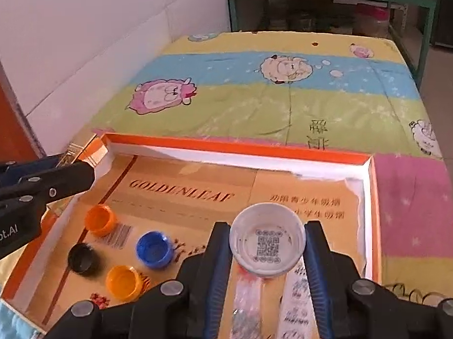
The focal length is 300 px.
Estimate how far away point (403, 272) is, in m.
0.216
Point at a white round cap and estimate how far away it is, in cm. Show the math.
Location: (270, 252)
Edges: (252, 273), (282, 204)
Size in the image = √((282 - 252)² + (273 - 204)²) = 75 px
Real size ≈ 3.0 cm
Depth = focal length · real size / size in the image = 300 · 3.0 / 75 = 12.0 cm
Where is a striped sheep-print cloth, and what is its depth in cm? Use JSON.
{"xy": [272, 100], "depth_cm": 41.1}
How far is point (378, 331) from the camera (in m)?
0.061
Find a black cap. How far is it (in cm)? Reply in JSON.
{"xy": [84, 258], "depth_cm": 21.6}
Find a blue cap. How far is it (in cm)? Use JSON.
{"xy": [155, 248], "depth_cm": 23.1}
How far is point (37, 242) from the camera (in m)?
0.216
